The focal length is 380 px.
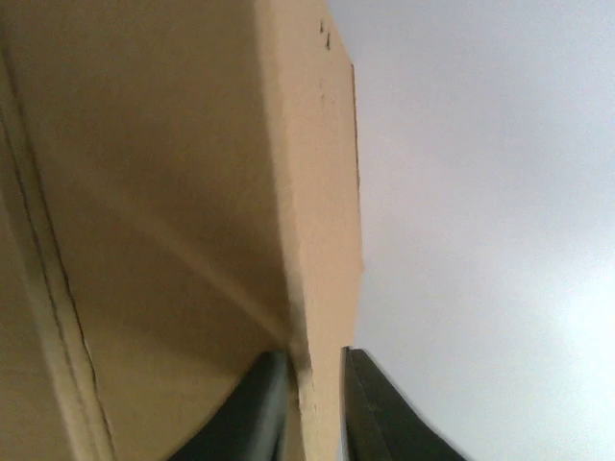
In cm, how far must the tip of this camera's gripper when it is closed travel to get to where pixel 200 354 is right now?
2.9

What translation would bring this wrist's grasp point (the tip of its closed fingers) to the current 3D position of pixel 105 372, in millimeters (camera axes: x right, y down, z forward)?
(-55, 2, 3)

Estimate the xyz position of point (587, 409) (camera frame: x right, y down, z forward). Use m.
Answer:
(0.265, 0.169, 0.357)

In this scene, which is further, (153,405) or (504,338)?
(504,338)

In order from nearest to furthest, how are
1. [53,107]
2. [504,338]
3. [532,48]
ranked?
1. [53,107]
2. [532,48]
3. [504,338]

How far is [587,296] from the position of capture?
32.6cm

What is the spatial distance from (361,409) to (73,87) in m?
0.088

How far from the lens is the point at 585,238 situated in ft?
1.029

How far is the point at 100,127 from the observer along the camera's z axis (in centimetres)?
8.3

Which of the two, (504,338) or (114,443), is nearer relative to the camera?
(114,443)

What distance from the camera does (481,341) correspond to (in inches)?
13.85

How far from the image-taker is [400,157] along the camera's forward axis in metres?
0.318

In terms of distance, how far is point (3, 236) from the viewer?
86 mm

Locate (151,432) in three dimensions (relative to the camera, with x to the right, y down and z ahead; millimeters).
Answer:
(-44, 54, 101)

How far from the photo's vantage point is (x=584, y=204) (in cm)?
30.7

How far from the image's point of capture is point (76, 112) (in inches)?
3.26

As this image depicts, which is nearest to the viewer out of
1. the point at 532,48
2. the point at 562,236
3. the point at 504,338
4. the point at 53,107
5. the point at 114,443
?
the point at 53,107

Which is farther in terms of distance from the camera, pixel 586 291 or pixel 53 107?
pixel 586 291

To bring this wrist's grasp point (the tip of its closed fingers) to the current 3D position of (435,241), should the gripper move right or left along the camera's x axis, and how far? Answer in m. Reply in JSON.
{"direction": "right", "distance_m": 0.109}

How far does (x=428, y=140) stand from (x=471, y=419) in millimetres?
280

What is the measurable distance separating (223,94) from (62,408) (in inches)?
3.52

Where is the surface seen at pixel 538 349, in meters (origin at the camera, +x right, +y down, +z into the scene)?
(0.211, 0.107, 0.346)

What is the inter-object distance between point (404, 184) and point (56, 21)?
279 mm

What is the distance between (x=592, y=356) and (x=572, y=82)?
0.243 metres

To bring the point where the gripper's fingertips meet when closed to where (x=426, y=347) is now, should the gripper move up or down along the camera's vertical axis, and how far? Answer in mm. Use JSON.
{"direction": "down", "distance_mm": 75}

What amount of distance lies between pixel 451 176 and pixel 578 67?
0.120m

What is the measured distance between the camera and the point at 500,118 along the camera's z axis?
0.982 ft
